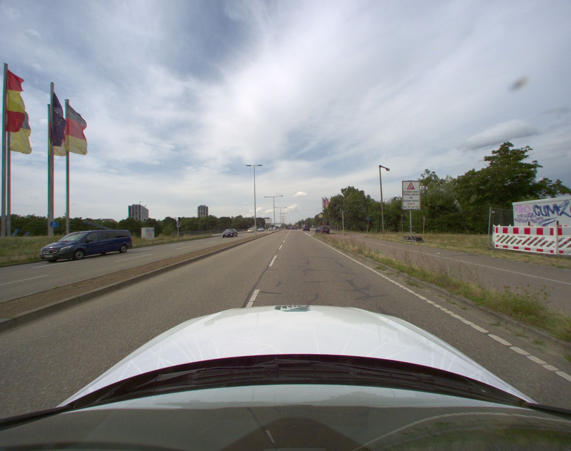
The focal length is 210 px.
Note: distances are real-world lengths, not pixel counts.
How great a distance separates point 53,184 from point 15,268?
2149cm

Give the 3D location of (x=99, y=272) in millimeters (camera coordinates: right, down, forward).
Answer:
(-7457, 1852, 8384)

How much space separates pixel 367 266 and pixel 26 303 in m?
9.08

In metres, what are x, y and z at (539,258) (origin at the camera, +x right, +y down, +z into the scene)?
(8.40, 1.14, 7.19)

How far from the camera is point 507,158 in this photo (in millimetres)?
23298

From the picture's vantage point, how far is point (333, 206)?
48546 millimetres

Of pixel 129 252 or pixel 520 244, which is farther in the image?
pixel 129 252

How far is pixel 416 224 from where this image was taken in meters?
32.7

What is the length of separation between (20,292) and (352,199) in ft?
138

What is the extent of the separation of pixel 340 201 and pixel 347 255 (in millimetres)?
39676

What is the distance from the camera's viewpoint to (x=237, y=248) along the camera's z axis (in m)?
15.1

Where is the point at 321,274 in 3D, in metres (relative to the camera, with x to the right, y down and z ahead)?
(1.00, 1.57, 6.68)

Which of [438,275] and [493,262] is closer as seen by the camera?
[438,275]

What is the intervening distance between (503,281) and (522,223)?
6.11 m

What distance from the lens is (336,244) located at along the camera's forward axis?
14.8 m

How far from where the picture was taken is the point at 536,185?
910 inches

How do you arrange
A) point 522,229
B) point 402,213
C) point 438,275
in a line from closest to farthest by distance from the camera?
point 438,275 < point 522,229 < point 402,213

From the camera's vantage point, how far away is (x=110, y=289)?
518 cm

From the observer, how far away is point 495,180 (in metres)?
22.7

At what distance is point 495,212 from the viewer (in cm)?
1127

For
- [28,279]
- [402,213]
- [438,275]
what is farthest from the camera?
[402,213]

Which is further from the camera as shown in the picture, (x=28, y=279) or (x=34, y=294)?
(x=28, y=279)

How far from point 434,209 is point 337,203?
1932 cm
